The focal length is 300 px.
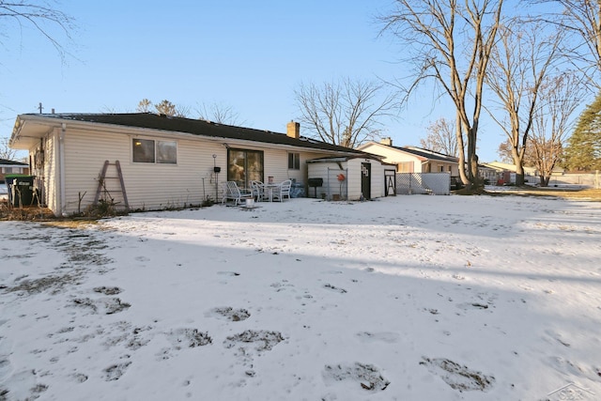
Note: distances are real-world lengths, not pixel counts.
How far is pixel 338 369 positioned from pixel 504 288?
2.29 meters

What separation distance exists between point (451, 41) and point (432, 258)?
20.0 m

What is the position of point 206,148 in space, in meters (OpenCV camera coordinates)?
(-3.51, -1.92, 11.20)

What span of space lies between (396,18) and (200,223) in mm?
18749

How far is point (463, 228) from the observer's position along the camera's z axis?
655 centimetres

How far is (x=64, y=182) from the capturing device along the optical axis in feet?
26.7

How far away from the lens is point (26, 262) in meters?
3.77

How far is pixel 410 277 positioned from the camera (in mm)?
3432

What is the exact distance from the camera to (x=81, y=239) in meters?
5.28

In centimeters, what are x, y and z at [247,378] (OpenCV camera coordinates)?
(-30, 100, 169)

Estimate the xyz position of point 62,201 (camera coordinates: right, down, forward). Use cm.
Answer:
(-639, 3, 808)

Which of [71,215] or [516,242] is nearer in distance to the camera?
[516,242]

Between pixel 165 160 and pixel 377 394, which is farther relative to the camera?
pixel 165 160

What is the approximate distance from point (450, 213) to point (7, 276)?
9.82 m

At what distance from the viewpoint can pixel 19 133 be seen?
9312 mm

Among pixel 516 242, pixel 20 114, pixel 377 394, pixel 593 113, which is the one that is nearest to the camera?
pixel 377 394

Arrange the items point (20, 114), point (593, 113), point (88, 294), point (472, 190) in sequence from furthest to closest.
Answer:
point (593, 113), point (472, 190), point (20, 114), point (88, 294)

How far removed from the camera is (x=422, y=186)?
2091 cm

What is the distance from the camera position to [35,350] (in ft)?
6.26

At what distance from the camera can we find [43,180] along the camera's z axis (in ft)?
36.0

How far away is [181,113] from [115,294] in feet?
105

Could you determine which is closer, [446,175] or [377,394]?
[377,394]

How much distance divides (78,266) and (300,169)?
11.8 meters
